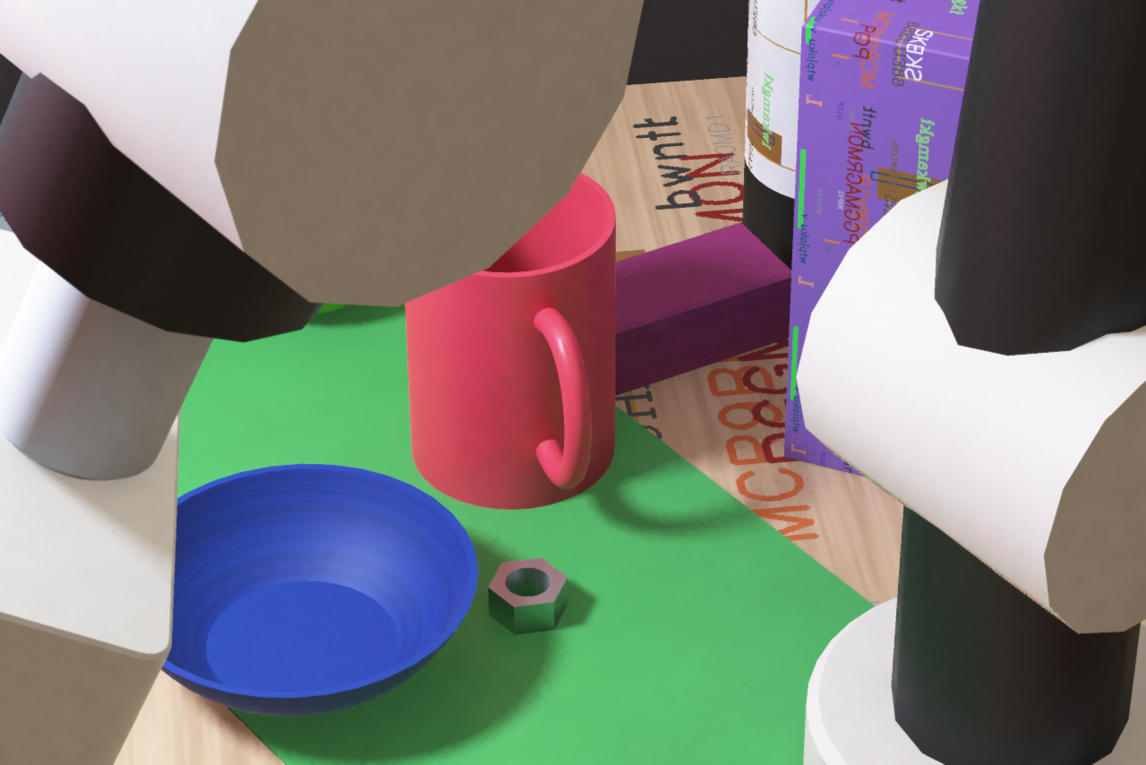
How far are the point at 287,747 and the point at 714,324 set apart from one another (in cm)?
27.5

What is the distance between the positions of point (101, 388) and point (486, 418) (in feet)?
1.717

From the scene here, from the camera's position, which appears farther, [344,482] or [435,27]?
[344,482]

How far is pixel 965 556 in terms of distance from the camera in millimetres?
1059

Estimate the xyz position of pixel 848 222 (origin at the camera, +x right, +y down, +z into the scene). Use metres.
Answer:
(0.101, -0.059, 1.230)

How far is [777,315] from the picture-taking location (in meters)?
1.355

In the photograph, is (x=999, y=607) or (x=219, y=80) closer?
(x=219, y=80)

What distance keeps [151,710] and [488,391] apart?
0.173 meters

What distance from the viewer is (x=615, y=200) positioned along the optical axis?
1.452 metres

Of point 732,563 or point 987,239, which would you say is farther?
point 732,563

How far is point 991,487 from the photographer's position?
1012mm

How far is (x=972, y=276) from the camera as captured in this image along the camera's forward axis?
39.74 inches

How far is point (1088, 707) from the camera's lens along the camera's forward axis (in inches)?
43.04

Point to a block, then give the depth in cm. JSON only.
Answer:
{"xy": [697, 305], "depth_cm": 133.1}

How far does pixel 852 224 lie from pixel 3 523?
556 millimetres

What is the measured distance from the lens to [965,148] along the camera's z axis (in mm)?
1003

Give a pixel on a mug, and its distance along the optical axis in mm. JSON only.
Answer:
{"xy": [521, 365], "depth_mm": 1238}

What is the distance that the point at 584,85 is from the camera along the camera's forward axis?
0.692 meters

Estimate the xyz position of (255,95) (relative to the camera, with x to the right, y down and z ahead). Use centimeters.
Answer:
(-6.1, -5.5, 63.7)
